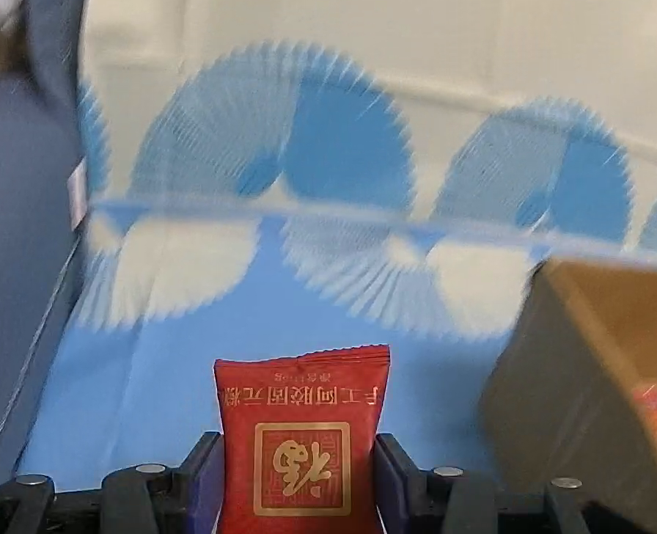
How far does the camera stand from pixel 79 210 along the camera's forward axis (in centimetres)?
43.8

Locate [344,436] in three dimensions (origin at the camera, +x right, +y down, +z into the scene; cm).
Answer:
(0.5, 4.7, 14.7)

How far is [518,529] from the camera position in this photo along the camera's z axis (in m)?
0.089

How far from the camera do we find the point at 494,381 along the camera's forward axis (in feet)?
1.184

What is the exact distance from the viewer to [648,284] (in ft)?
1.102

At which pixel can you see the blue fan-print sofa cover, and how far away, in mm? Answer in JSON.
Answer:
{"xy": [141, 411], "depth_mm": 336}

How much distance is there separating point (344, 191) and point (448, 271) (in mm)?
130

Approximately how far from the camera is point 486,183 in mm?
558

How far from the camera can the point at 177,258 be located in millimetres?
492

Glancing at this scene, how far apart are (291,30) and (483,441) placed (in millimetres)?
389

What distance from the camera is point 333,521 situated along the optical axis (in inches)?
5.33

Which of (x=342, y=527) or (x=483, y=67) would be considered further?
(x=483, y=67)

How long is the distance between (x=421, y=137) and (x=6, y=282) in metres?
0.400

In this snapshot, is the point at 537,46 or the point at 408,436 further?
the point at 537,46

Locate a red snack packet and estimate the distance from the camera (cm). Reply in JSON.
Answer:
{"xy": [303, 471], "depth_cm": 14.2}

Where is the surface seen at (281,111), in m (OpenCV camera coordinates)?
(-0.043, -0.147, 0.499)

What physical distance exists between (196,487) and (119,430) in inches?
9.65

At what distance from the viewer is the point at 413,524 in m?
0.098
